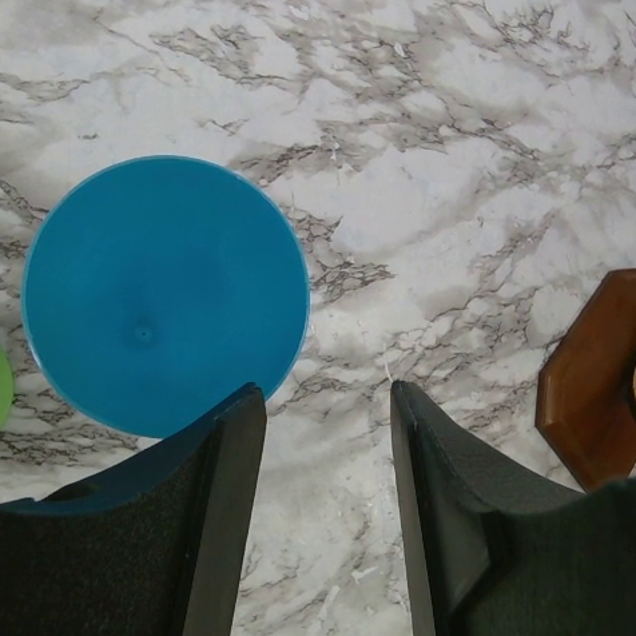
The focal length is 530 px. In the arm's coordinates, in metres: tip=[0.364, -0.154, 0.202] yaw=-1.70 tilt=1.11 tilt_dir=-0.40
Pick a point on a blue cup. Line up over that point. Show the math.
Blue cup: at (165, 293)
Where the gripper would land: (188, 404)
Error right in the picture: about -0.035 m
Error up in the picture: about 0.039 m
Picture right, in the arm's axes = (cos(yaw), sin(yaw)) = (cos(-1.70), sin(-1.70)) = (-0.129, -0.992)
Picture up, in the arm's axes = (-sin(yaw), cos(yaw)) = (0.992, -0.129)
Move = error right * picture right + error up * picture up = -0.035 * (-0.129, -0.992) + 0.039 * (0.992, -0.129) = (0.043, 0.030) m
Goal = tip + move = (0.364, -0.154) + (0.043, 0.030) = (0.407, -0.124) m
Length of the move = sqrt(0.043^2 + 0.030^2) = 0.052 m
Lined up before the move (within 0.02 m)? 0.052 >= 0.02, so no
